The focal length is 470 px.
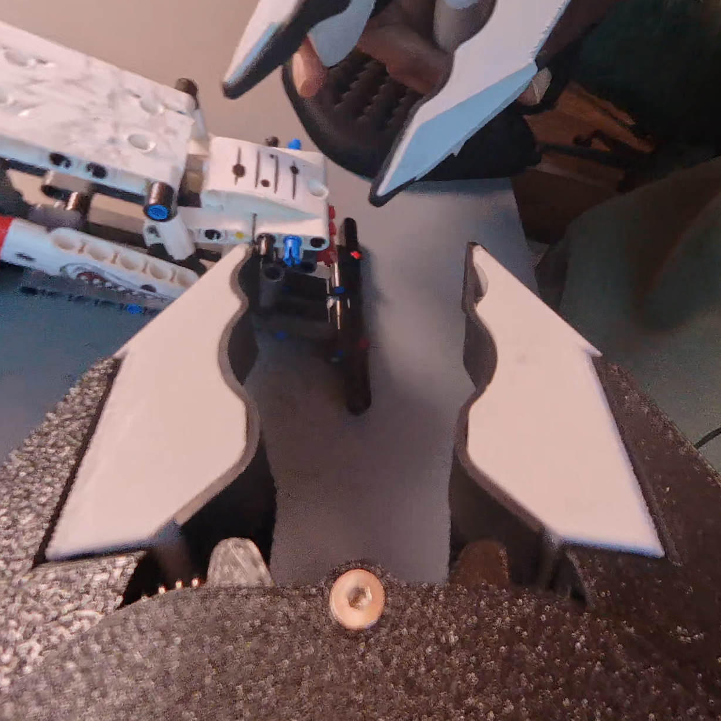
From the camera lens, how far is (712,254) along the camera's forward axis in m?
0.195

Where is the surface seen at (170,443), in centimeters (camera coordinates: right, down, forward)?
(-3.0, 1.2, 7.7)

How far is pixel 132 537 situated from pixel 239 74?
5.10 inches

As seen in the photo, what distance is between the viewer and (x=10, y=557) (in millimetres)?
64

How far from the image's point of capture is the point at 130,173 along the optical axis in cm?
11.9

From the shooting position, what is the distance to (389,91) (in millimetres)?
288

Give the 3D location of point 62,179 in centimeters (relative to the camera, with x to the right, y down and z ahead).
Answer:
(-8.2, -5.1, 12.5)

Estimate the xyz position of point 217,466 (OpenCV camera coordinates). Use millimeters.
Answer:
(-21, 15, 74)

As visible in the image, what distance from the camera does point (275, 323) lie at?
19.0 cm

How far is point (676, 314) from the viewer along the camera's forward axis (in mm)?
202

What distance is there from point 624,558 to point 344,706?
1.51 inches

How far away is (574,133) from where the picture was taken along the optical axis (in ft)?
6.069

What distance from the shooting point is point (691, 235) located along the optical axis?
0.675 ft

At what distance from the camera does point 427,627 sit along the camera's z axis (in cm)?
5.4

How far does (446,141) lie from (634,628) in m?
0.125
